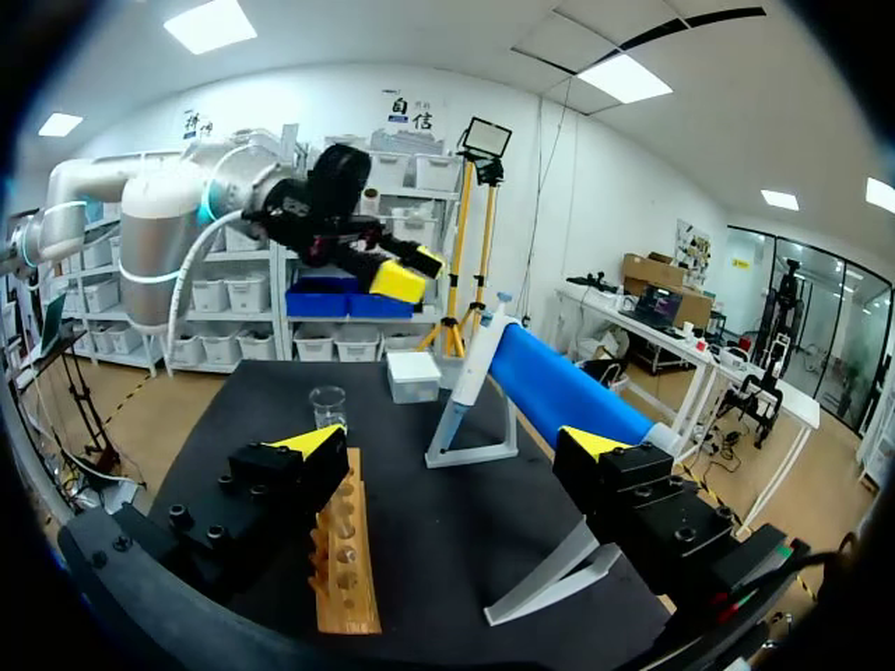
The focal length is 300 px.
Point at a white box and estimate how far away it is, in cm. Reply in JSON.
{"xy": [416, 375], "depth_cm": 62.3}
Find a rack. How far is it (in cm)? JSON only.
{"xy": [343, 561], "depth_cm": 19.8}
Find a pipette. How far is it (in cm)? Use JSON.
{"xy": [471, 369], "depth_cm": 35.0}
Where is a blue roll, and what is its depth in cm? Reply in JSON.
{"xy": [567, 393], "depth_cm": 23.1}
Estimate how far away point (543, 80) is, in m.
1.804
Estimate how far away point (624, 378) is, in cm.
206.3
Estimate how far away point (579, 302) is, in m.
2.187
